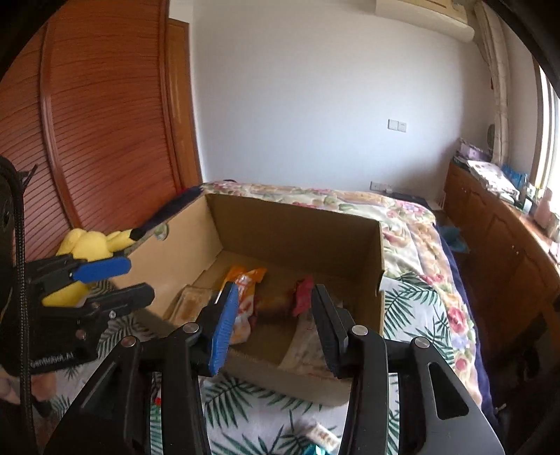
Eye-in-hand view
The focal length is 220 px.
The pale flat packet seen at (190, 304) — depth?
30.5 centimeters from the camera.
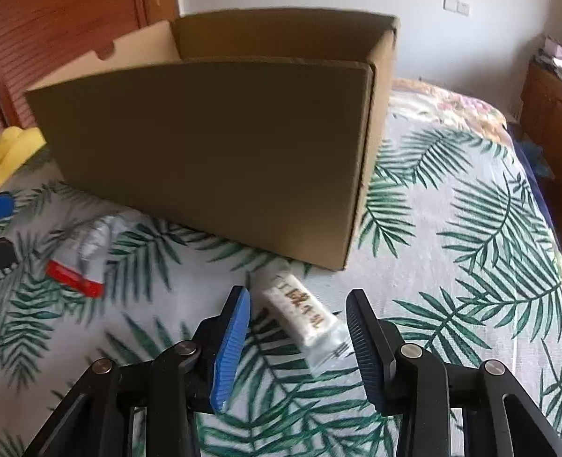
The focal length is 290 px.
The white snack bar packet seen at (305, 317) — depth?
13.9 centimeters from the camera.
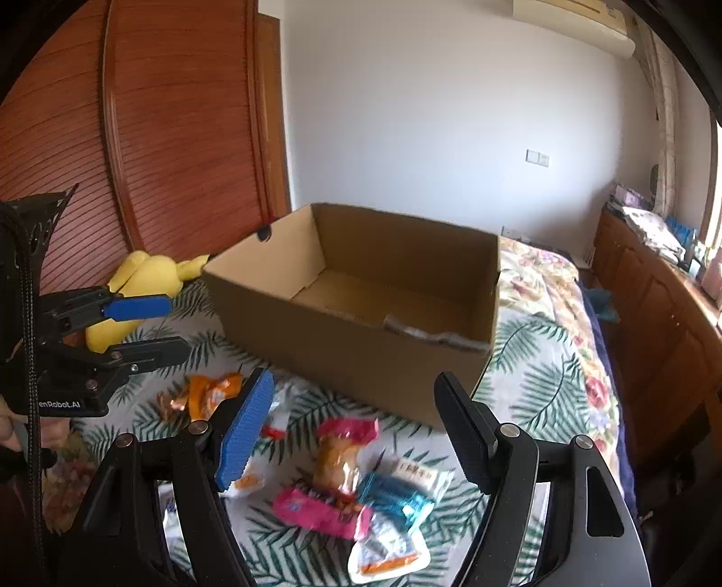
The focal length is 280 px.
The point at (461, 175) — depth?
169.6 centimeters from the camera.
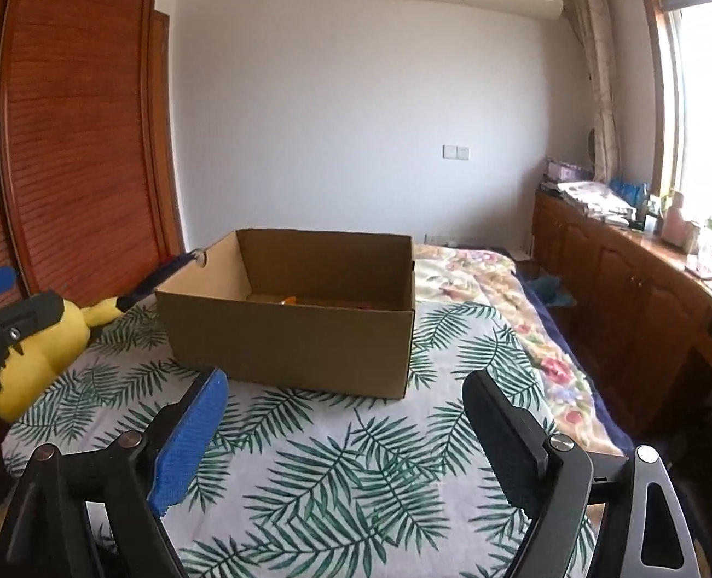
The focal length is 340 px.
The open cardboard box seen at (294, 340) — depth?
34.8 centimeters from the camera.
